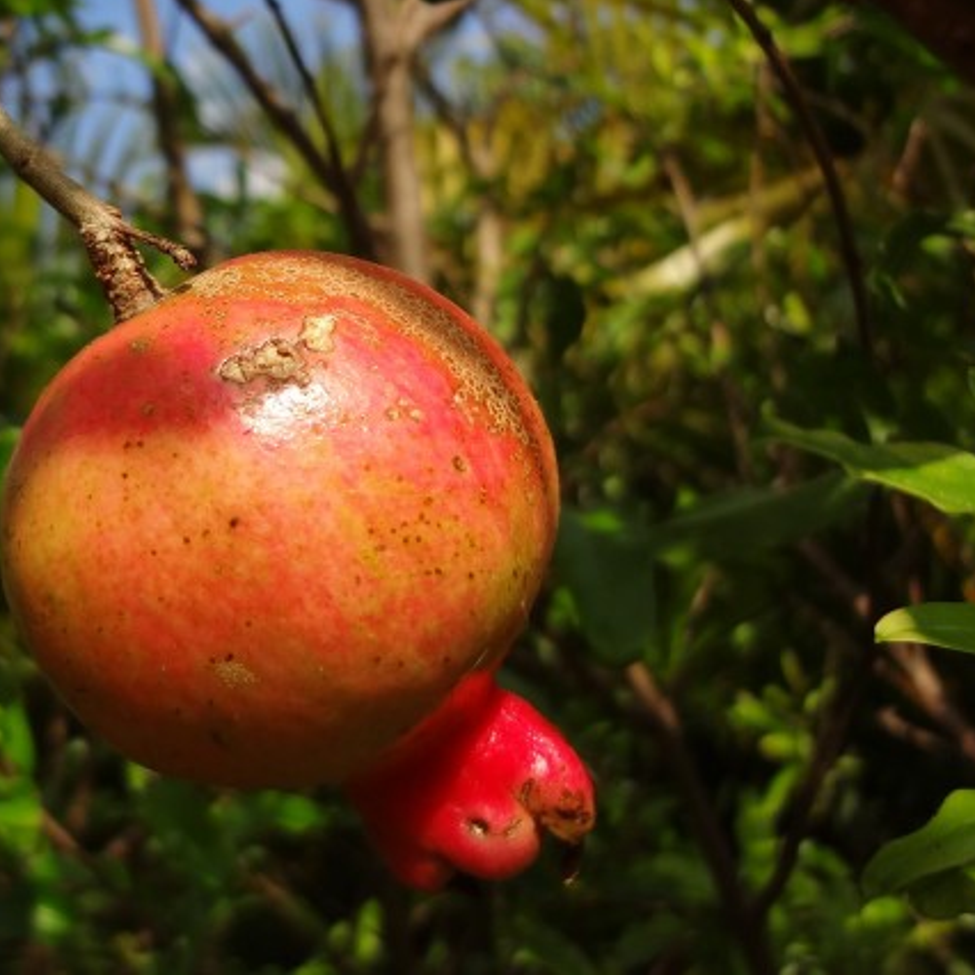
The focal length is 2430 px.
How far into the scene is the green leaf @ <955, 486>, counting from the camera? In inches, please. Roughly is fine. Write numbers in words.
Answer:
Fifteen inches
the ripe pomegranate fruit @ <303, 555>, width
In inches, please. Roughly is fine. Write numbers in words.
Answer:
Three inches
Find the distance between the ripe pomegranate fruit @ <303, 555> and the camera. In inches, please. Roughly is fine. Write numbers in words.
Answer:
Thirteen inches
